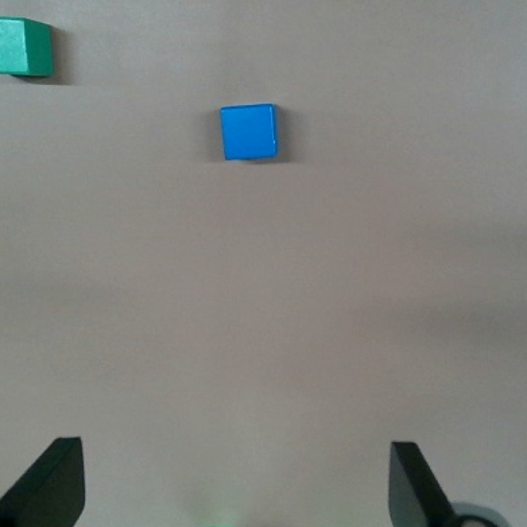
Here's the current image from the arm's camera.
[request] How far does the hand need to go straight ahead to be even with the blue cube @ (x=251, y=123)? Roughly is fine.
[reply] 35 cm
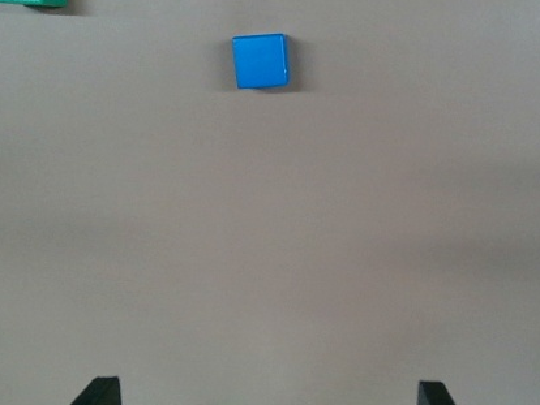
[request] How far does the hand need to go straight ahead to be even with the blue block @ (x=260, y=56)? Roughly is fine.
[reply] 35 cm
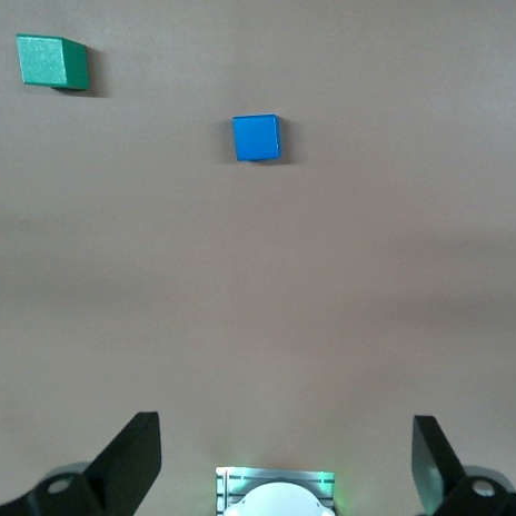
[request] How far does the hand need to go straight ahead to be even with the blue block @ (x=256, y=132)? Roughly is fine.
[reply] 36 cm
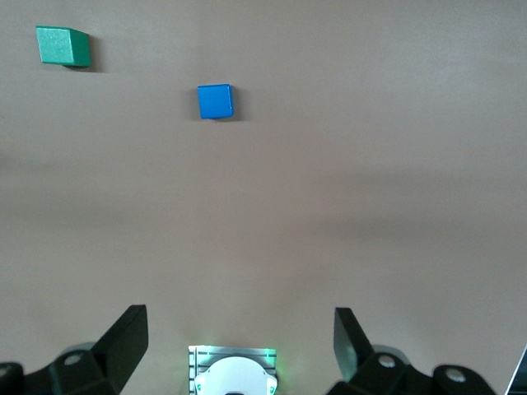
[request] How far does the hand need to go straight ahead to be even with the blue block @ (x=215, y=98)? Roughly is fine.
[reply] 36 cm
